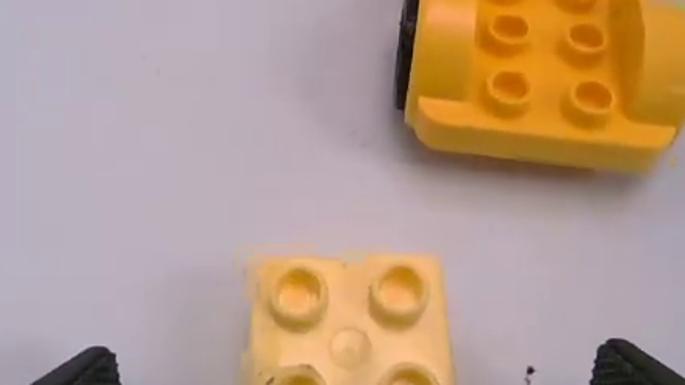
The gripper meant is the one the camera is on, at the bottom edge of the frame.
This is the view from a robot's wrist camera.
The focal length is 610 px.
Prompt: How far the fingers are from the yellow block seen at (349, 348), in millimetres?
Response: approx. 6 millimetres

